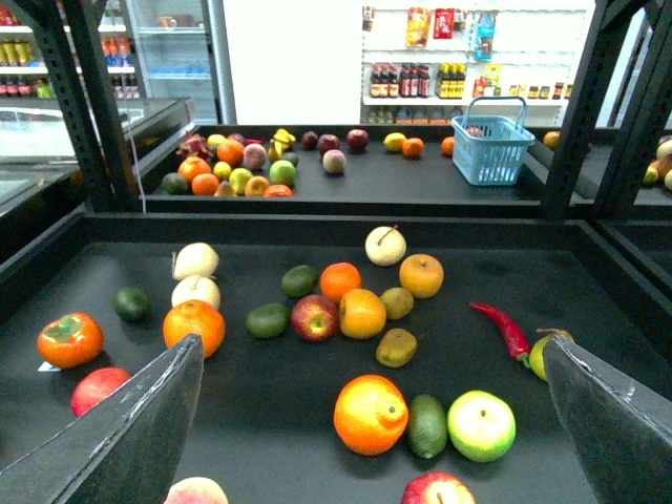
What's the range from the camera to the lemon @ (x=396, y=142)?
[1] 2.815 metres
[2] 8.339 metres
[3] 1.636 metres
[4] 4.845 metres
[3]
Which is farther away in this picture, the spot at (x=254, y=462) or the spot at (x=473, y=336)?
[1] the spot at (x=473, y=336)
[2] the spot at (x=254, y=462)
[1]
Give the 3D distance separating the lemon @ (x=396, y=142) and the spot at (x=485, y=371).
[1] 1.163 metres
[2] 0.671 metres
[3] 2.016 metres
[4] 0.387 metres
[1]
Distance from camera: which is greater, the spot at (x=485, y=371) or the spot at (x=624, y=217)?
[1] the spot at (x=624, y=217)
[2] the spot at (x=485, y=371)
[1]
Please report the distance between the lens and the red chili @ (x=504, y=329).
[1] 1.480 metres
[2] 0.720 metres
[2]
Judge whether the spot at (x=171, y=437) lies more than 0.07 metres away from the camera.
[1] Yes
[2] No
[1]
camera to the spot at (x=635, y=396) distance pls
[1] 0.321 metres
[2] 0.075 metres
[3] 0.122 metres
[4] 0.198 metres
[2]
